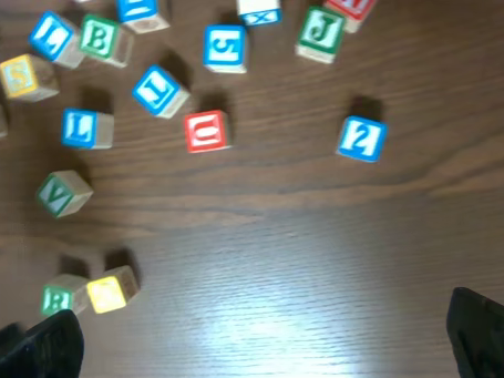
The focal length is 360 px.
Query: To drop the pale yellow-faced cube at (114, 288) out of the shot soonest, which way should the camera pan, right or left?
Result: right
Query: Which way must the camera pan, left or right, for the pale yellow-faced cube at (114, 288) to arrive at the middle of the frame?
Result: left
